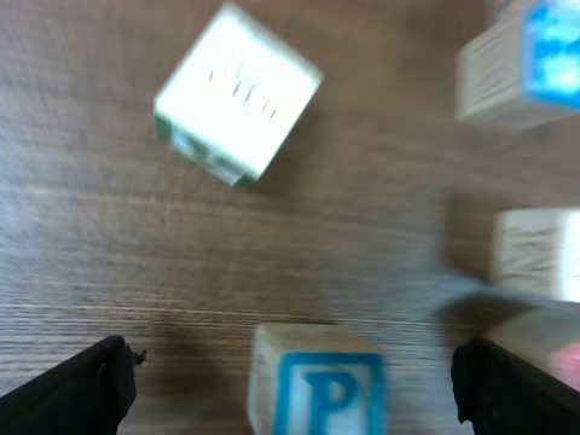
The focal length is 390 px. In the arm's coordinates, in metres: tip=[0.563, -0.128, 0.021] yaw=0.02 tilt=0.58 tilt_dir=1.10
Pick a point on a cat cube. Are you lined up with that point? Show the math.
Cat cube: pixel (239, 90)
Going straight down, the gripper lands at: (296, 357)
Offset right in the picture ≈ -0.015 m
Offset up in the picture ≈ 0.064 m
Picture right, in the arm's axes = (cos(yaw), sin(yaw)) = (cos(0.02), sin(0.02)) = (1.000, 0.020)
Picture up, in the arm's axes = (-sin(yaw), cos(yaw)) = (-0.020, 1.000)
Move = offset right × picture right + offset up × picture up = -0.015 × (1.000, 0.020) + 0.064 × (-0.020, 1.000) = (-0.016, 0.064) m
Goal = tip + move = (0.563, -0.128) + (-0.016, 0.064) = (0.547, -0.064) m
Distance to move = √((-0.016)² + 0.064²) = 0.066 m
Lined up (within 0.02 m)? 0.066 ≥ 0.02, so no
